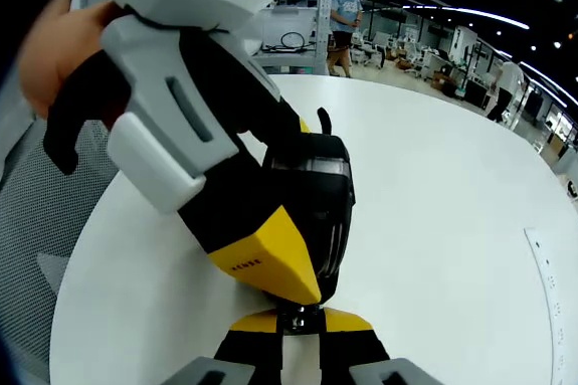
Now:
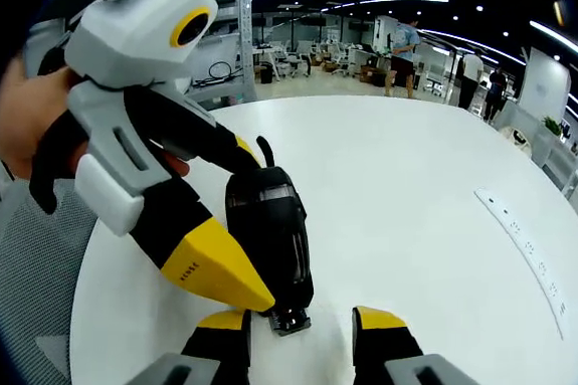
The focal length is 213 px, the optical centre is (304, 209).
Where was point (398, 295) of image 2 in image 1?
[420, 317]
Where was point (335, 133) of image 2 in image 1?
[399, 129]
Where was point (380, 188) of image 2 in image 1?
[433, 198]
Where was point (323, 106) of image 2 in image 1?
[392, 99]
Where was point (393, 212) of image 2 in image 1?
[440, 227]
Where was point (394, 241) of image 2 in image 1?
[433, 259]
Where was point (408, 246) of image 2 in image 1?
[445, 268]
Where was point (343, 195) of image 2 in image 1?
[394, 194]
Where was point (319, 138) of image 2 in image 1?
[382, 129]
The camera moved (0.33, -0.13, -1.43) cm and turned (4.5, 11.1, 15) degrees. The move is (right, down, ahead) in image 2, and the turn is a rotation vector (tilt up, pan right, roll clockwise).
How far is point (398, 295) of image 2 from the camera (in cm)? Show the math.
Same point in image 1: (420, 317)
Lens distortion: too large to triangulate
Depth by eye ≈ 14.9 cm
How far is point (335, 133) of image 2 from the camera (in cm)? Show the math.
Same point in image 1: (399, 129)
Lens distortion: too large to triangulate
Depth by eye ≈ 33.1 cm
